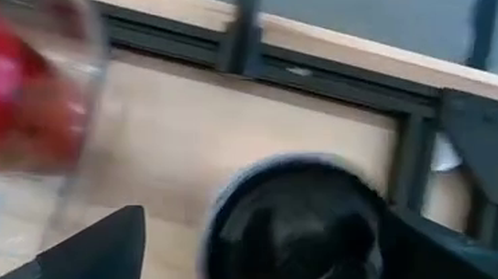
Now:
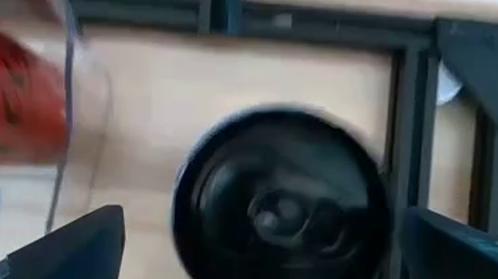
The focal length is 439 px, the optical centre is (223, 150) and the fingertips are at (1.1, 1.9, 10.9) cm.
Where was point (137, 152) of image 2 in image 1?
[140, 173]
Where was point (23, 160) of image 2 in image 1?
[31, 169]
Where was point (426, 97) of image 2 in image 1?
[424, 163]
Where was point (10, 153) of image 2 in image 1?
[21, 161]
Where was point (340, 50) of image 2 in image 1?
[347, 106]
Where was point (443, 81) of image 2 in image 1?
[443, 151]
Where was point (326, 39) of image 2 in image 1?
[336, 94]
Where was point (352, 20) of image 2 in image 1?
[363, 80]
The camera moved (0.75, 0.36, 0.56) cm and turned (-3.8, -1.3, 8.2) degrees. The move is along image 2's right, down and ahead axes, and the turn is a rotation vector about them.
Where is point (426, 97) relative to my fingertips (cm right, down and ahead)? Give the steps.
In image 1: (424, 163)
Lens distortion: small
Corrected for the turn = (424, 163) rotated by (3.8, 1.3, -8.2) degrees = (434, 104)
Parallax in x = 434 - 426 = 8 px, too small to triangulate
Depth ~ 24.4 cm
Right of the camera = (x - centre x) * depth / focal length = (426 - 223) * 24.4 / 439 = 11.3 cm
Down from the camera = (y - centre y) * depth / focal length = (97 - 150) * 24.4 / 439 = -2.9 cm
From the fingertips = (right, down, depth) - fingertips = (11.3, -2.9, 24.4) - (1.1, 1.9, 10.9) = (10.2, -4.8, 13.5) cm
Would the fingertips close on that exact spot? no
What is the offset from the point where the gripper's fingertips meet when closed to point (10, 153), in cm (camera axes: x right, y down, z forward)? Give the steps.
In image 1: (21, 161)
Lens distortion: small
Corrected for the turn = (21, 161) rotated by (3.8, 1.3, -8.2) degrees = (35, 160)
Parallax in x = 35 - 10 = 25 px
Pixels from centre = 35 - 223 = -188 px
Depth = (focal length * move right - pixels from centre * move ahead) / parallax = (439 * 0.75 - (-188) * 0.56) / 25 = (329.25 - (-105.28)) / 25 = 434.53 / 25 = 17.4 cm
Right of the camera = (x - centre x) * depth / focal length = (10 - 223) * 17.4 / 439 = -8.4 cm
Down from the camera = (y - centre y) * depth / focal length = (153 - 150) * 17.4 / 439 = 0.1 cm
From the fingertips = (right, down, depth) - fingertips = (-8.4, 0.1, 17.4) - (1.1, 1.9, 10.9) = (-9.5, -1.8, 6.5) cm
Would the fingertips close on that exact spot? no
